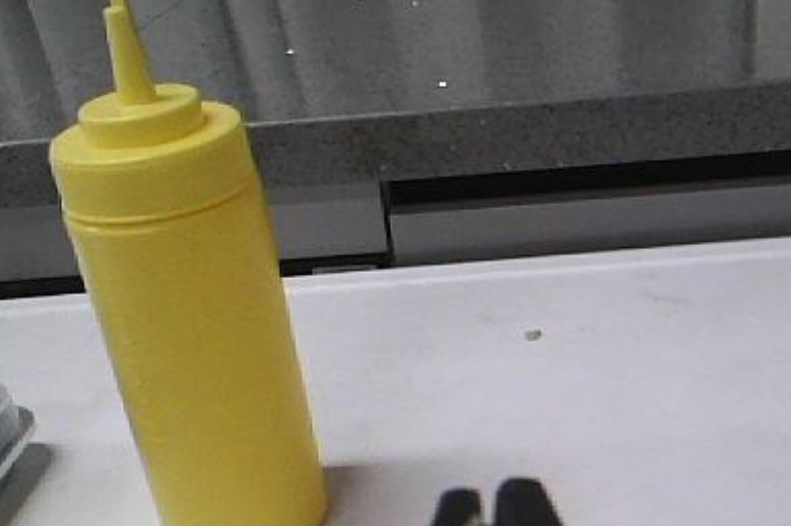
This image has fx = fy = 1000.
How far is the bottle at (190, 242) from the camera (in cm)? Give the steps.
Real size ≈ 5.9 cm
Endpoints: (83, 272), (267, 221)
Apparent size = √((267 - 83)² + (272 - 221)²) = 191 px
Depth = focal length · real size / apparent size = 1000 · 5.9 / 191 = 30.9 cm
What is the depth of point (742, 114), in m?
0.537
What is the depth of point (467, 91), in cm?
56.7
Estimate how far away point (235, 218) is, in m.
0.319
